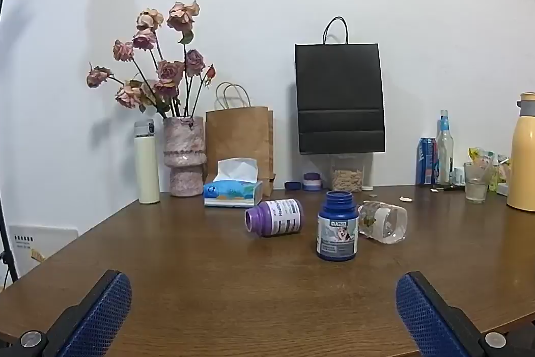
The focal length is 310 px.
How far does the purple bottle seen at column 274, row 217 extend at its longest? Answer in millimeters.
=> Looks like 101 mm.
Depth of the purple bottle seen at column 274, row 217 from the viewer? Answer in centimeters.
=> Around 54.7 cm.
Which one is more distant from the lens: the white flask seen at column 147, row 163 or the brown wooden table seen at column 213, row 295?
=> Probably the white flask.
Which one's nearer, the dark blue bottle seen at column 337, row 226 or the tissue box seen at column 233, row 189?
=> I'd say the dark blue bottle.
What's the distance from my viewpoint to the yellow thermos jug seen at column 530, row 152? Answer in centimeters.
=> About 57.0 cm from the camera.
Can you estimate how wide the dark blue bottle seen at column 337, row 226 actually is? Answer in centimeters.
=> Just about 6.1 cm.
